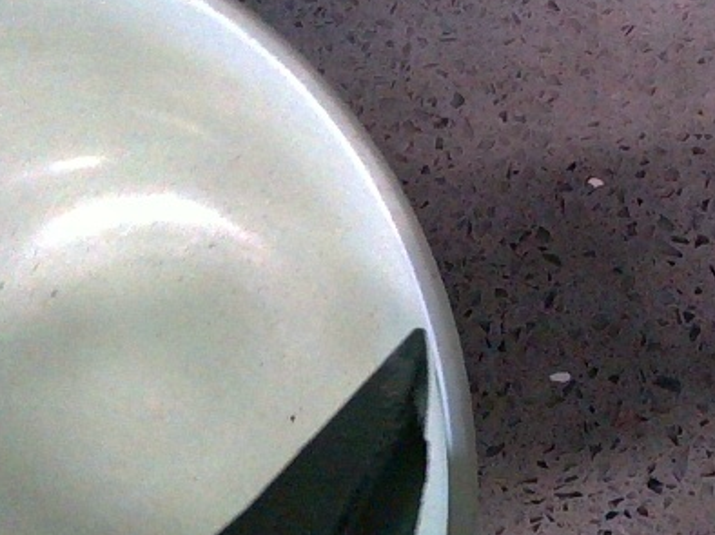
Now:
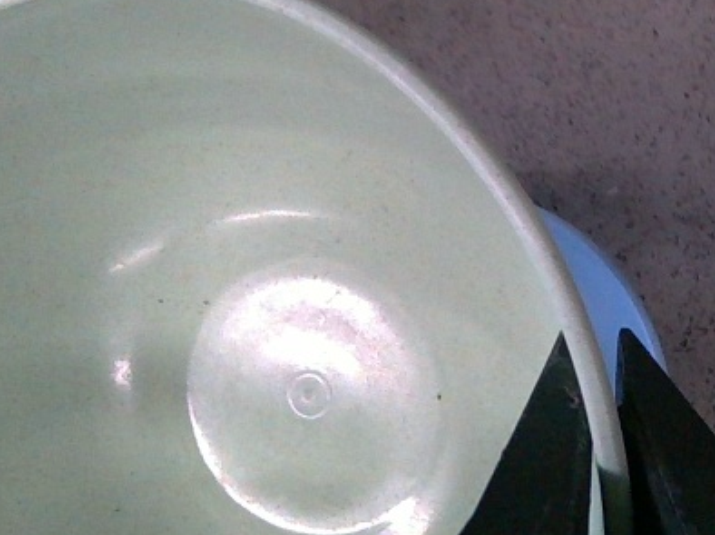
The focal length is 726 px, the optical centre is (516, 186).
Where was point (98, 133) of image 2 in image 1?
out of view
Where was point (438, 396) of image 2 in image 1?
moved
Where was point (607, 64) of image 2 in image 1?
out of view
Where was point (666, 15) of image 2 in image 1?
out of view
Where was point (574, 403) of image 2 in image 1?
on the gripper
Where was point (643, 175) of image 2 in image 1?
out of view
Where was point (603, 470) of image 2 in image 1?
on the gripper
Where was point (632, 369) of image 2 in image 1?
on the gripper
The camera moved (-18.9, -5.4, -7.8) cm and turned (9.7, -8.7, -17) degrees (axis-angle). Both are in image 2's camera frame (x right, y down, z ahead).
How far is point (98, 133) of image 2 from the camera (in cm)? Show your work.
Same point in image 1: out of view, so can't triangulate
Depth by eye: about 12.8 cm
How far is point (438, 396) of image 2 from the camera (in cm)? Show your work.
Same point in image 1: it moved, so can't triangulate
Depth by eye: about 13.7 cm
